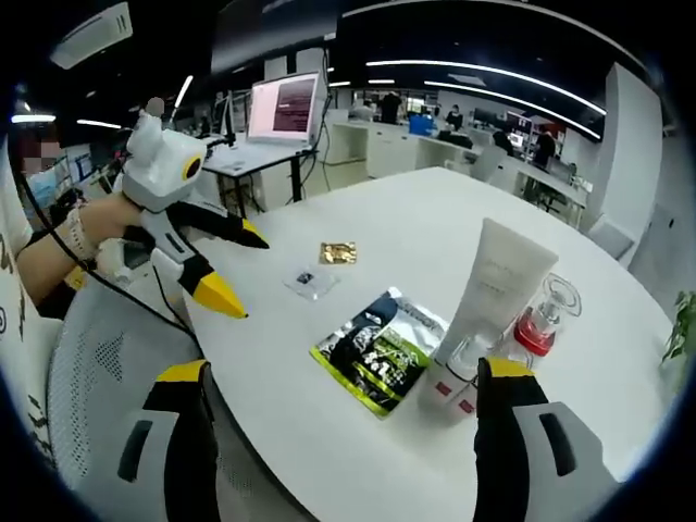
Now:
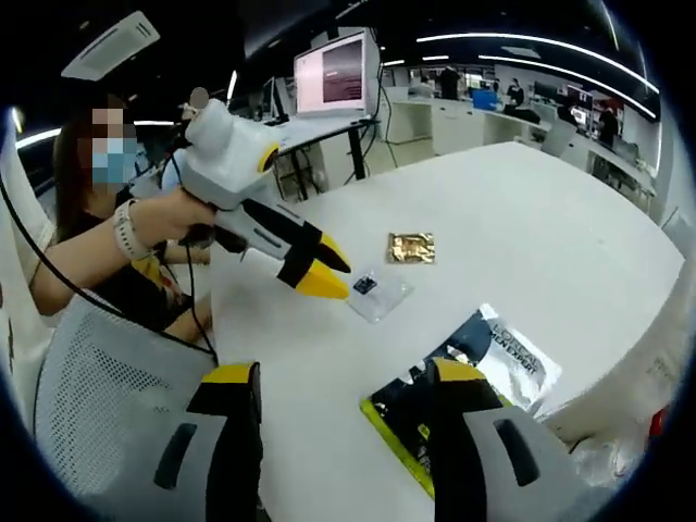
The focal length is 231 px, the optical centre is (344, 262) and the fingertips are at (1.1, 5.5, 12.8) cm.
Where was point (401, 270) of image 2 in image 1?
[331, 268]
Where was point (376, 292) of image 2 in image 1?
[313, 282]
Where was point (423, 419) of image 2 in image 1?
[356, 358]
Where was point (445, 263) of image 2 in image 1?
[366, 264]
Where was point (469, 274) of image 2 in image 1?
[382, 270]
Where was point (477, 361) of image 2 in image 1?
[388, 322]
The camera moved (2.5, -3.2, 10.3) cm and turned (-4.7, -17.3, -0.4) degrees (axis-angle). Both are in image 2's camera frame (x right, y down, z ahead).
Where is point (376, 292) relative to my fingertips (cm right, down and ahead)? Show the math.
In image 1: (313, 282)
Lens distortion: small
Corrected for the turn = (313, 282) rotated by (4.7, 17.3, 0.4) degrees = (383, 263)
Parallax in y = 263 - 292 = -29 px
Pixels from centre = 263 - 262 = 1 px
Depth = (focal length · move down - pixels from centre · move ahead) / parallax = (231 · (-3.2) - 1 · 10.3) / (-29) = (-739.2 - 10.3) / (-29) = -749.5 / (-29) = 25.8 cm
Right of the camera = (x - centre x) · depth / focal length = (376 - 344) · 25.8 / 231 = 3.6 cm
Down from the camera = (y - centre y) · depth / focal length = (292 - 262) · 25.8 / 231 = 3.4 cm
Offset = (right, down, depth) - fingertips = (3.6, 3.4, 25.8) - (1.1, 5.5, 12.8) = (2.5, -2.1, 13.0) cm
Between the fingers? no
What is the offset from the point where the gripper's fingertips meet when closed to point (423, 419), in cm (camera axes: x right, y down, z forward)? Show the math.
In image 1: (356, 358)
Lens distortion: too large to triangulate
Depth ≈ 14.2 cm
Right of the camera ≈ 6.2 cm
Down from the camera ≈ 12.3 cm
Offset = (right, down, depth) - fingertips = (6.2, 12.3, 14.2) - (1.1, 5.5, 12.8) = (5.1, 6.8, 1.4) cm
Between the fingers? no
